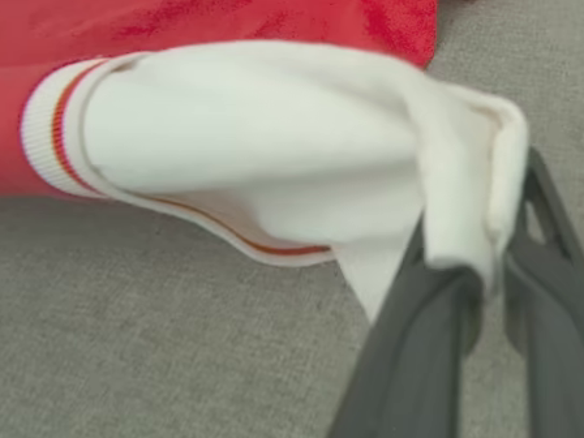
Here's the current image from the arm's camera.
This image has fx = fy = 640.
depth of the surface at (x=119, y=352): 22.8 cm
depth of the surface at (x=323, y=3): 30.0 cm
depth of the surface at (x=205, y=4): 31.7 cm
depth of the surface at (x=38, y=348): 23.8 cm
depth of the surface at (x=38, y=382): 23.2 cm
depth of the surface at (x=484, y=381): 18.0 cm
